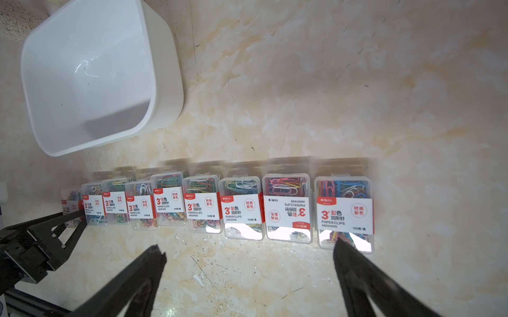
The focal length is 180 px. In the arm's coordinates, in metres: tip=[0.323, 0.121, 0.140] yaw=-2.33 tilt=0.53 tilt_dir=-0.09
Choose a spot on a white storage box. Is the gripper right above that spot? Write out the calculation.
White storage box: pixel (164, 82)
Spot straight below the gripper: (282, 199)
Gap right in the picture ≈ -0.133 m
Gap up in the picture ≈ 0.121 m
Picture right, in the arm's axes = (cos(yaw), sin(yaw)) = (cos(-2.33), sin(-2.33)) = (-0.688, -0.725)
Picture up, in the arm's axes = (-sin(yaw), cos(yaw)) = (0.725, -0.688)
Move = gap right · picture right + gap up · picture up = -0.133 · (-0.688, -0.725) + 0.121 · (0.725, -0.688) = (0.179, 0.013) m
Goal = tip + move = (0.323, 0.121) + (0.179, 0.013) = (0.502, 0.134) m
Length of the move = √(0.179² + 0.013²) = 0.179 m
Lined up (within 0.02 m)? 0.179 ≥ 0.02, so no
